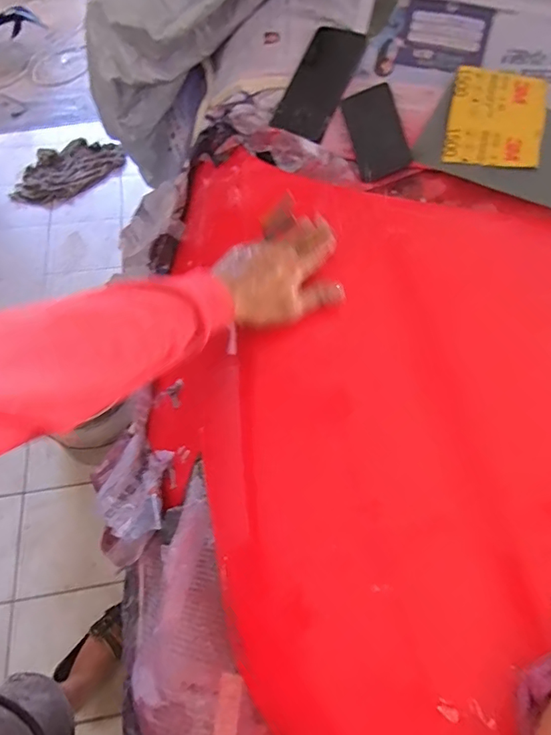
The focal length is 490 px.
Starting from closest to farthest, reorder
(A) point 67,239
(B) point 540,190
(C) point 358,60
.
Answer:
(B) point 540,190 < (C) point 358,60 < (A) point 67,239

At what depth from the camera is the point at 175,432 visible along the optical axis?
0.579 meters

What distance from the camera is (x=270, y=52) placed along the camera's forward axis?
2.413 feet

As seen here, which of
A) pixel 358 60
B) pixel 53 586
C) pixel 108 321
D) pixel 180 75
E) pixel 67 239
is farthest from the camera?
pixel 67 239

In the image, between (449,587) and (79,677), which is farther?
(79,677)

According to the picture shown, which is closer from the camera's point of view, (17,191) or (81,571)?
(81,571)

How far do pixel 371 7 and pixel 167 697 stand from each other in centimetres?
87.8

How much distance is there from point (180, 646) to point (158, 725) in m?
0.060

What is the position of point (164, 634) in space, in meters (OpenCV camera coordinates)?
(-0.101, 0.244, 0.448)

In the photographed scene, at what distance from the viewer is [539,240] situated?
0.593m

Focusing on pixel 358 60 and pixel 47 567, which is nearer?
pixel 358 60

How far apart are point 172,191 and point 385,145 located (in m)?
0.327

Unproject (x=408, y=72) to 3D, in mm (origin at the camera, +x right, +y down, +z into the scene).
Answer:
(184, -407, 679)

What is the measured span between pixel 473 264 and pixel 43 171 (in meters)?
2.224

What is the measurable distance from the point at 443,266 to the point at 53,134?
2.416 m

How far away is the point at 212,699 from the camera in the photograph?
41.5cm

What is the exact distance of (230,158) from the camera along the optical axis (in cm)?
70.1

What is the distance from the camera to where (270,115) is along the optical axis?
2.367 ft

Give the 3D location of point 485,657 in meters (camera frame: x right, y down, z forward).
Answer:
(0.178, 0.245, 0.417)

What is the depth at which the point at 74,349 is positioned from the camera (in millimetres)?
377

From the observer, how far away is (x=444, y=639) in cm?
43.4

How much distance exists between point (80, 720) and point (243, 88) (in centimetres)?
134.5

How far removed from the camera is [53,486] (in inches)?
56.50
